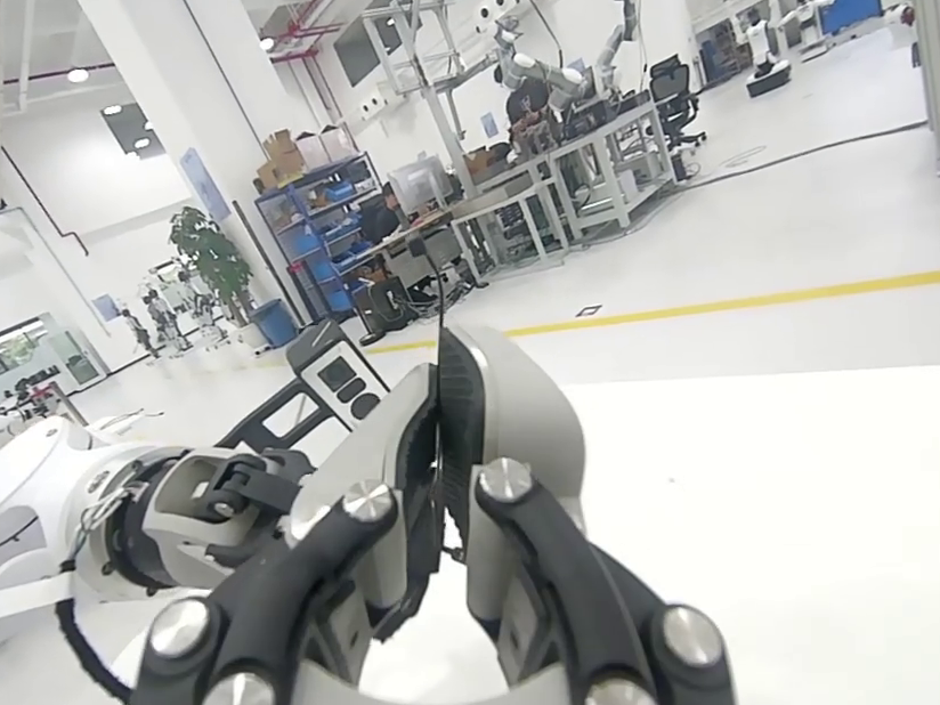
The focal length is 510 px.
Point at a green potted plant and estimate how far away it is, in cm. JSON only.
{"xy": [195, 233], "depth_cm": 588.3}
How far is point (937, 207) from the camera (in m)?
2.173
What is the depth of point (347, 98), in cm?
695.1
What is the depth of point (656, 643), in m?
0.068
